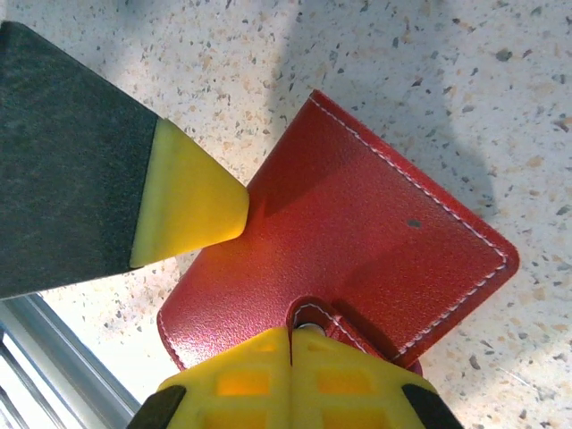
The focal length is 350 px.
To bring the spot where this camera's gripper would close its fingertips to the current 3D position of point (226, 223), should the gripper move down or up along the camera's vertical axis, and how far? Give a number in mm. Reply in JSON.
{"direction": "up", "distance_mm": 33}

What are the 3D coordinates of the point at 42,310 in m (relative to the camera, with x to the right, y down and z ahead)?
(-0.158, 0.060, 0.223)

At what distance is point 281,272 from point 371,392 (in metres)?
0.048

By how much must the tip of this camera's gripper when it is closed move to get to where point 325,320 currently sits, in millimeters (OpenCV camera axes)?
(9, -7, 2)

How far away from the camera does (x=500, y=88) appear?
3.77 inches

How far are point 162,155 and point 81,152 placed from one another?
0.053 ft

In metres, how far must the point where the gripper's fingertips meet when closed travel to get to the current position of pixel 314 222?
0.035

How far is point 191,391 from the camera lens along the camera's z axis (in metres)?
0.062

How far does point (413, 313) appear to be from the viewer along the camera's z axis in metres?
0.089

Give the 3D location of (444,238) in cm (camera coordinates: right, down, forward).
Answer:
(3.9, 0.5, 8.6)

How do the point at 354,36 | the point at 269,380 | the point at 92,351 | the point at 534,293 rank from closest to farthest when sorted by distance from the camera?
the point at 269,380 → the point at 534,293 → the point at 354,36 → the point at 92,351

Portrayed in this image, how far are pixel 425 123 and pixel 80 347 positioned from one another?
0.214 meters

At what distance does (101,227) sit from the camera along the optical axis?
0.248 feet

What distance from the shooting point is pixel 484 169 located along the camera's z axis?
98 mm

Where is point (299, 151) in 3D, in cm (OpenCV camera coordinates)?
(0.4, -2.0, 10.4)

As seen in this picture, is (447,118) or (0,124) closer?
(0,124)

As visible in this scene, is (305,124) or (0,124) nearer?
(0,124)

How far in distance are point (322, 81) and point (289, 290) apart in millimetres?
72

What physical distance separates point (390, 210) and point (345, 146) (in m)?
0.022

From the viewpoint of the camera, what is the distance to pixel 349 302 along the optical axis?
3.77 inches

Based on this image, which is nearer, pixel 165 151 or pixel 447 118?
pixel 165 151

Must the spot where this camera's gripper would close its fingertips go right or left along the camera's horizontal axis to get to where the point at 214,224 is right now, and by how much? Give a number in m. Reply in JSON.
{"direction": "left", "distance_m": 0.021}

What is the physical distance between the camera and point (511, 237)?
95mm

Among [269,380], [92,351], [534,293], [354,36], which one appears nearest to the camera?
[269,380]

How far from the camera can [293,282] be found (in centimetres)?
10.4

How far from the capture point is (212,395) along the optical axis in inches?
2.42

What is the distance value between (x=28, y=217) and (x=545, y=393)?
0.433 ft
